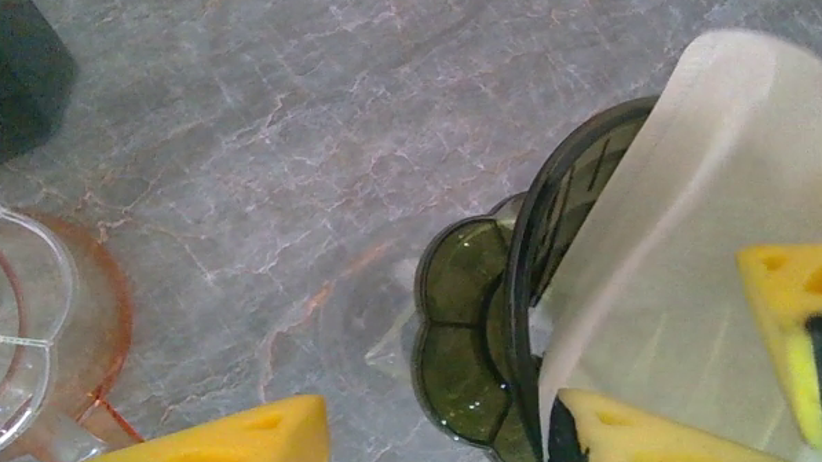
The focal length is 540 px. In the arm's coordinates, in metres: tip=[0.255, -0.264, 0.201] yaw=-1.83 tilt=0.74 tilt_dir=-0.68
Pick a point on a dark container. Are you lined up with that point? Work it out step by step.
Dark container: pixel (33, 63)
Where the gripper would land if it went straight down: (310, 367)
Offset right in the image ≈ -0.128 m
Offset up in the image ≈ 0.134 m
Image right, in the arm's axes = (cos(yaw), sin(yaw)) = (cos(-1.83), sin(-1.83)) = (-0.256, -0.967)
Image up, in the arm's axes = (-sin(yaw), cos(yaw)) = (0.967, -0.256)
Move = offset right * image right + offset up * image up = -0.128 * (-0.256, -0.967) + 0.134 * (0.967, -0.256) = (0.162, 0.089) m
Goal = tip + move = (0.255, -0.264) + (0.162, 0.089) = (0.417, -0.175) m
Length of the move = sqrt(0.162^2 + 0.089^2) = 0.185 m
Lined up (within 0.02 m)? 0.185 >= 0.02, so no
